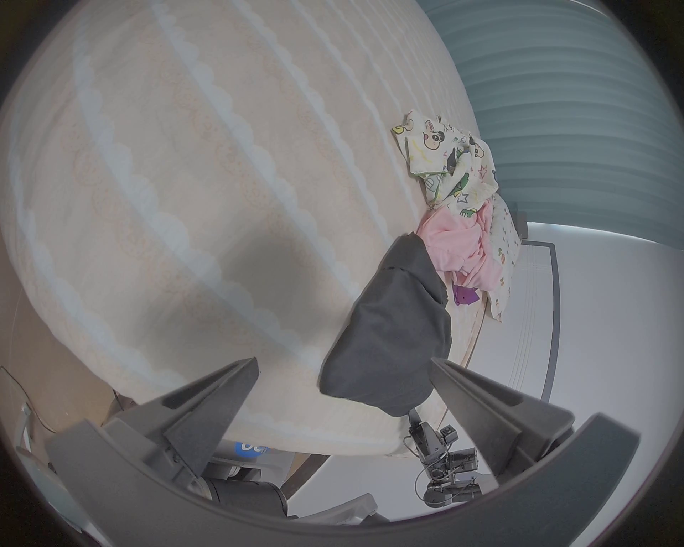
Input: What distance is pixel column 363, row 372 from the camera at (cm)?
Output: 18.1 centimetres
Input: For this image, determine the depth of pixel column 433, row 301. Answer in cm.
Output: 22.7 centimetres
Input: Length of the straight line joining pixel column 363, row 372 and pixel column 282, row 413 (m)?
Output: 0.091 metres
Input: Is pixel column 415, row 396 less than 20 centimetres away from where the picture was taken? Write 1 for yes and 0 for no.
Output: 0
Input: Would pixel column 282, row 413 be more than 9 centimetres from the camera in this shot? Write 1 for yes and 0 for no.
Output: 1
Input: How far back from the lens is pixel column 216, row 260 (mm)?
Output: 102 millimetres
